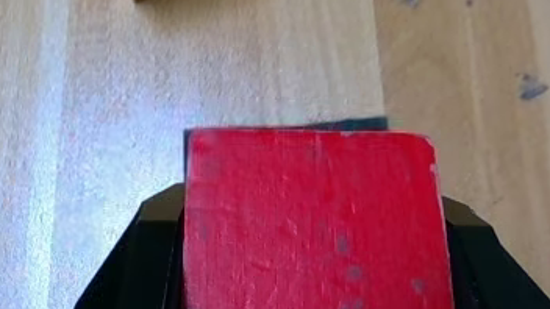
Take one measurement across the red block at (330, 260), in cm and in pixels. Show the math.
Physical size ≈ 4.5 cm
Edge pixels: (183, 260), (449, 260)
Size in the image = 449 − 183 = 266 px
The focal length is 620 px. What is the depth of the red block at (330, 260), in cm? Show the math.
Distance = focal length × physical size / size in the image = 620 × 4.5 / 266 = 10.5 cm
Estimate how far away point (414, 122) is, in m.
0.149
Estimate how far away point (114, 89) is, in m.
0.161
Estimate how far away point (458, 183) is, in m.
0.143
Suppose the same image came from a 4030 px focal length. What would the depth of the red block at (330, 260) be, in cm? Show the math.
Distance = focal length × physical size / size in the image = 4030 × 4.5 / 266 = 68.2 cm
